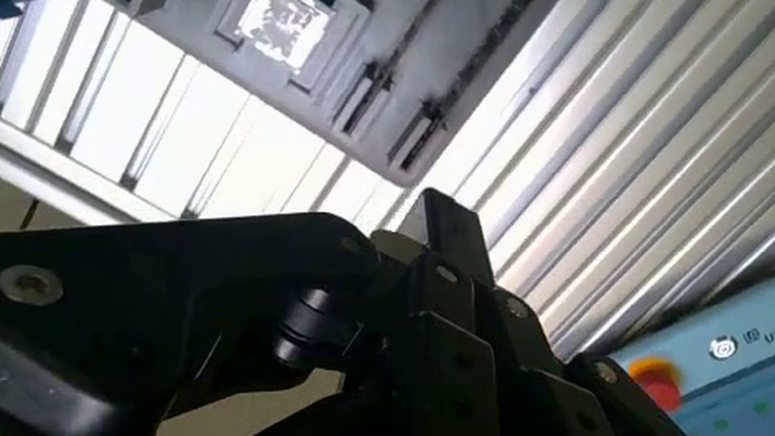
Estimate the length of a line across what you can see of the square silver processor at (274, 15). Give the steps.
True size ≈ 3.7 cm
Edge pixels: (252, 0), (317, 45)
Size in the image = sqrt((317 - 252)^2 + (45 - 0)^2) = 79 px
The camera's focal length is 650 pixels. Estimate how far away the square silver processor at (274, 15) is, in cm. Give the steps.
Depth = focal length * true size / size in the image = 650 * 3.7 / 79 = 30.4 cm
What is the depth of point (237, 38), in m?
0.325
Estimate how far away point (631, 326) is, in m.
0.427
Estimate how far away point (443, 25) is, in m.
0.328
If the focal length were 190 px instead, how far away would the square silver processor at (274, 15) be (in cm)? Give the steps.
Depth = focal length * true size / size in the image = 190 * 3.7 / 79 = 8.9 cm
